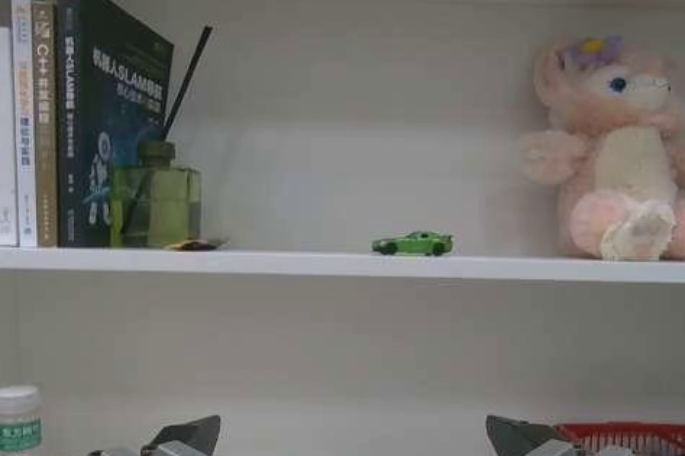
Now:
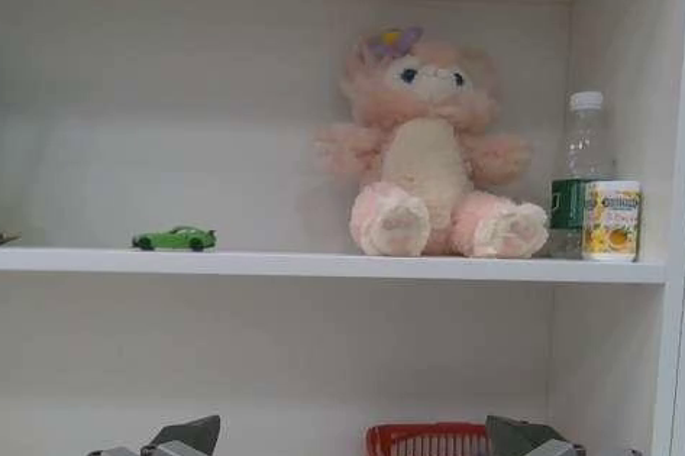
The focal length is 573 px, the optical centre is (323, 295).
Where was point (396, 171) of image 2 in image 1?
[612, 178]
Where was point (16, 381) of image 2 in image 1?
[201, 383]
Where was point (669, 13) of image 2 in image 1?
out of view
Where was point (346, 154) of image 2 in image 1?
[559, 161]
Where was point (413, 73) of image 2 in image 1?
[623, 81]
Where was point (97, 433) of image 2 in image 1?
[279, 434]
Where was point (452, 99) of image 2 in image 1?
[663, 107]
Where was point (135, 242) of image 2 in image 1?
[378, 247]
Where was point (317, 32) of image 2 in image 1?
[505, 40]
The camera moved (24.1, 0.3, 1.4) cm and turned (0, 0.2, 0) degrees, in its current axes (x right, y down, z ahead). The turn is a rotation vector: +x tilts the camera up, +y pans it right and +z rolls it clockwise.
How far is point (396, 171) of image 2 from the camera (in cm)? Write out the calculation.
In image 1: (612, 178)
Lens distortion: small
With the camera's turn undone = (612, 178) rotated by (0, -0.2, 0) degrees = (609, 178)
Parallax in x = 609 − 396 = 213 px
Pixels from centre = 609 − 323 = 286 px
Depth = (focal length × move right − pixels from centre × move ahead) ÷ parallax = (573 × 24.1 − 286 × 1.4) ÷ 213 = (13809.3 − 400.4) ÷ 213 = 13408.9 ÷ 213 = 63.0 cm
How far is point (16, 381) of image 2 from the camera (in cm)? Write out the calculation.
In image 1: (201, 383)
Lens distortion: small
With the camera's turn undone = (201, 383) rotated by (0, -0.2, 0) degrees = (199, 383)
Parallax in x = 199 − 16 = 183 px
Pixels from centre = 199 − 323 = -124 px
Depth = (focal length × move right − pixels from centre × move ahead) ÷ parallax = (573 × 24.1 − (-124) × 1.4) ÷ 183 = (13809.3 − (-173.6)) ÷ 183 = 13982.9 ÷ 183 = 76.4 cm
